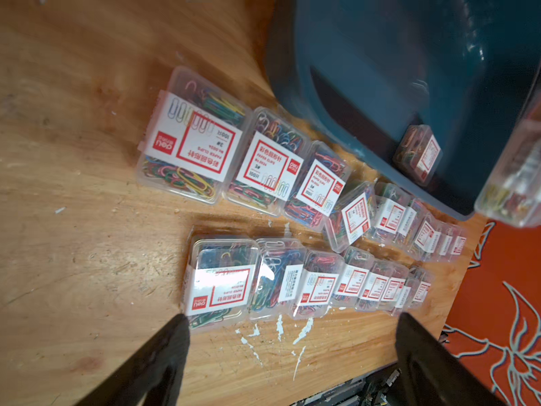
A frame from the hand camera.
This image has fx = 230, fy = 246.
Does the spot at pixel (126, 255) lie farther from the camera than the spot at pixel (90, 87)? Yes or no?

Yes.

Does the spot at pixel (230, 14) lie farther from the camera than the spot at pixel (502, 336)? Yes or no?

No.

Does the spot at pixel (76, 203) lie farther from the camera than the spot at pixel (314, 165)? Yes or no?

No.

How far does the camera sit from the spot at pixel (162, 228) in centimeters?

17.5

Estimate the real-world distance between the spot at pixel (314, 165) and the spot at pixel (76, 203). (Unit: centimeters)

16.2

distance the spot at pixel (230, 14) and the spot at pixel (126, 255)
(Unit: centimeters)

17.1

